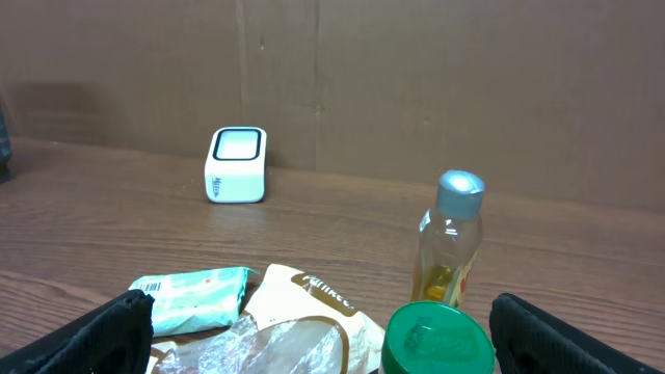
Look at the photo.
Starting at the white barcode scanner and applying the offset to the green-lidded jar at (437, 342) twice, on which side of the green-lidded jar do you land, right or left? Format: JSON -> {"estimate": "right"}
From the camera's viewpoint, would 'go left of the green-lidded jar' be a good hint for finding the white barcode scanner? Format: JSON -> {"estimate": "yes"}
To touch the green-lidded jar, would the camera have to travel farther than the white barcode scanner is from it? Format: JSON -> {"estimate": "no"}
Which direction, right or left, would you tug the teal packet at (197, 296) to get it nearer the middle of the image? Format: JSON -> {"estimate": "right"}
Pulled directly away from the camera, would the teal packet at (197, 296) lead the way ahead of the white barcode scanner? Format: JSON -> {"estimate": "no"}
